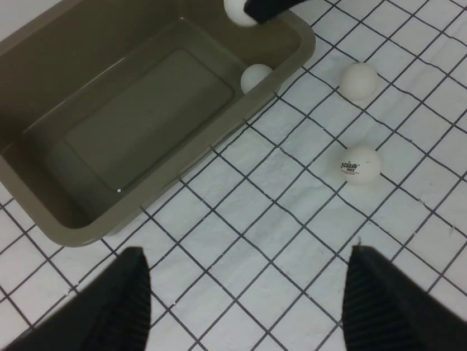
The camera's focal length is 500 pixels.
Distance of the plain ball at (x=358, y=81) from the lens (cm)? 54.3
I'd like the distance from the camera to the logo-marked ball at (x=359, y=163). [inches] 18.7
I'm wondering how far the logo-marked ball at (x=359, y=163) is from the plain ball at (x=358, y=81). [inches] 4.4
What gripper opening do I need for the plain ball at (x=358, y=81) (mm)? 40
